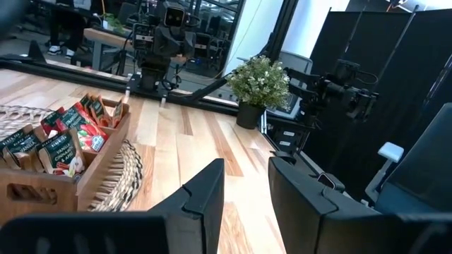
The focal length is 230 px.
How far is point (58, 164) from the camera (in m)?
0.242
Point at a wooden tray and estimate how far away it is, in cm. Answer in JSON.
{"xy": [75, 193], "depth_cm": 23.3}
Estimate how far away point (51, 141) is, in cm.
24.0
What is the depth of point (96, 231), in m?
0.035
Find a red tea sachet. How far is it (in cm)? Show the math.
Pixel: (74, 119)
Opposite edges: (65, 111), (101, 147)
Size in pixels = √((101 − 65)² + (147 − 111)²) = 51 px
True size ≈ 6.7 cm
Distance = focal length × true size / size in pixels = 230 × 6.7 / 51 = 30.2 cm
